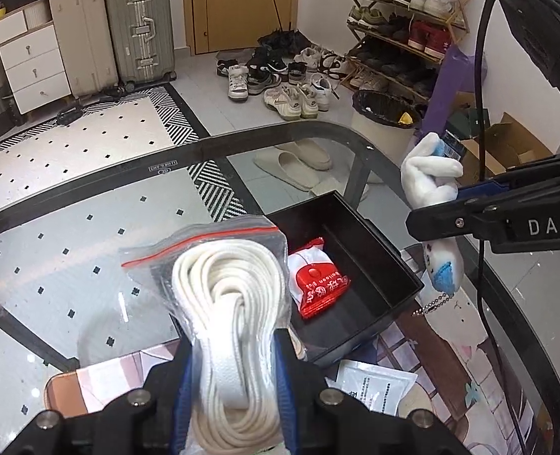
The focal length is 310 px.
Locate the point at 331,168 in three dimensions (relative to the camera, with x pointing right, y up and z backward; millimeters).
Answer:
(196, 223, -1137)

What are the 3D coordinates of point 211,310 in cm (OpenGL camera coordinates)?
(-2.5, -3.0, -10.8)

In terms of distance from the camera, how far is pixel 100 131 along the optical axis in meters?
1.235

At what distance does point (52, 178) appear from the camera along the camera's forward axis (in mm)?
996

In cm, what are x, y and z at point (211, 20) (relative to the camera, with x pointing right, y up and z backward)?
(-44.0, 155.8, -188.4)

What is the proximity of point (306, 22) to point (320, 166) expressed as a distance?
68.32 inches

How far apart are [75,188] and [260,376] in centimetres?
40.5

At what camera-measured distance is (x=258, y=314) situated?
0.116m

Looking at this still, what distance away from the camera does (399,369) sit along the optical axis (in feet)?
0.800

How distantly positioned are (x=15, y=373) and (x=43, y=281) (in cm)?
29.5

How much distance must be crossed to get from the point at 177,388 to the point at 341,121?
151.6 centimetres

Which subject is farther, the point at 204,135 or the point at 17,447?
the point at 204,135

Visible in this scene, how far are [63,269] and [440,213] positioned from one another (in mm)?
933

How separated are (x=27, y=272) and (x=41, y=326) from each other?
8.55 inches

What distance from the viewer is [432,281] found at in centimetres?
16.8

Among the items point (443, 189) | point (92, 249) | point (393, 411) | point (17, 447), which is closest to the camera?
point (17, 447)

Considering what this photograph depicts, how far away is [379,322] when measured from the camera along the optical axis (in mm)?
207

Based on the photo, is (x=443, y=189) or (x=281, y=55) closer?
(x=443, y=189)

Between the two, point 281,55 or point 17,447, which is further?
point 281,55

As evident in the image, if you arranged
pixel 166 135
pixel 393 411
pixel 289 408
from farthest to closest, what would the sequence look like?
pixel 166 135 → pixel 393 411 → pixel 289 408

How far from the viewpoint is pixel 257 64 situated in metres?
1.711

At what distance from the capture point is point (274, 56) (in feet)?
5.925

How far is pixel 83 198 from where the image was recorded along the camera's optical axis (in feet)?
1.244
